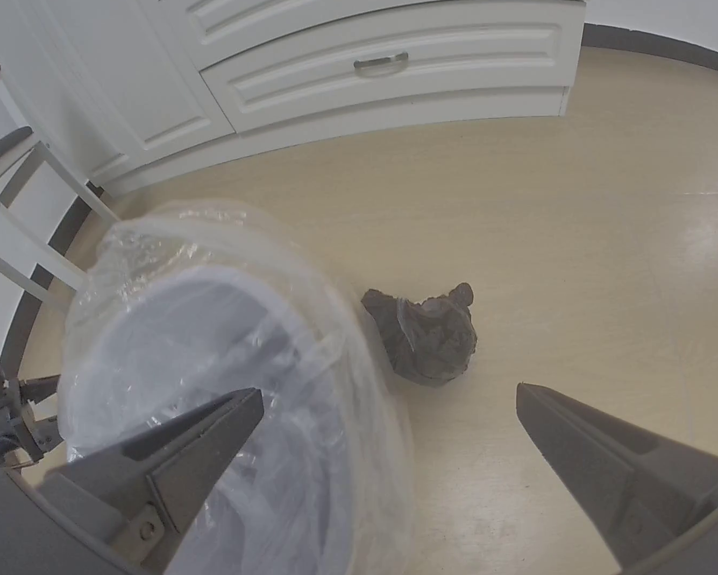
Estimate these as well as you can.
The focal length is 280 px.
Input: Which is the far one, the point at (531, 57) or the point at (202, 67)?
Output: the point at (202, 67)
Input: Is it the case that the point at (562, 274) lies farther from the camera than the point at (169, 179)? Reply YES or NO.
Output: NO
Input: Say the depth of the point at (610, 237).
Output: approximately 0.323 m
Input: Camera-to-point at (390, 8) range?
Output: approximately 0.335 m
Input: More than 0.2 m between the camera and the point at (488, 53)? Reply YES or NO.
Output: YES
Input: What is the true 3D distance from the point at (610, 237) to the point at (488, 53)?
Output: approximately 0.399 m
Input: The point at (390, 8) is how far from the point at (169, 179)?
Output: approximately 0.858 m
